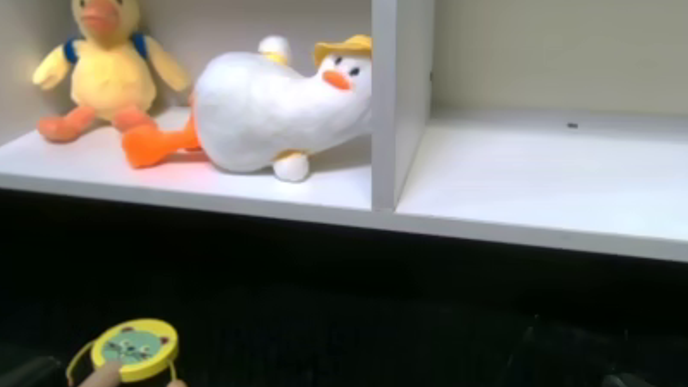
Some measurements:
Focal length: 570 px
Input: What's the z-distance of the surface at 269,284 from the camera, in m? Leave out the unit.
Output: 0.409
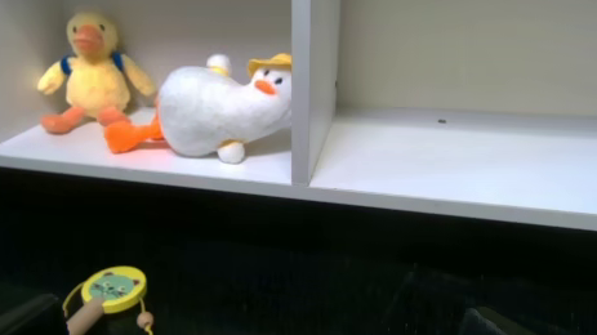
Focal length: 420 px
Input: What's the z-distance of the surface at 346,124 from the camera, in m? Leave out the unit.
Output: 0.442
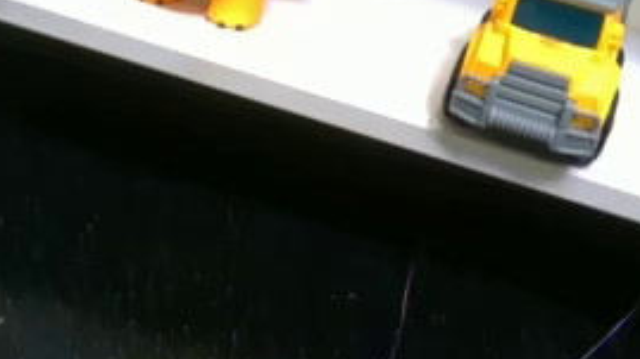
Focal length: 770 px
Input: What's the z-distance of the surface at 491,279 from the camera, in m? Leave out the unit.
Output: 0.375
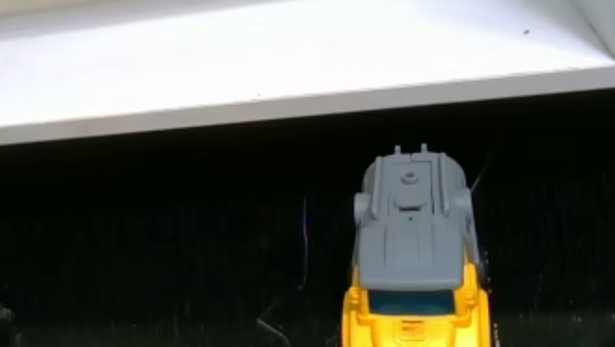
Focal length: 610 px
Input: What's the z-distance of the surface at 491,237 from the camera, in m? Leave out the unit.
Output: 0.331
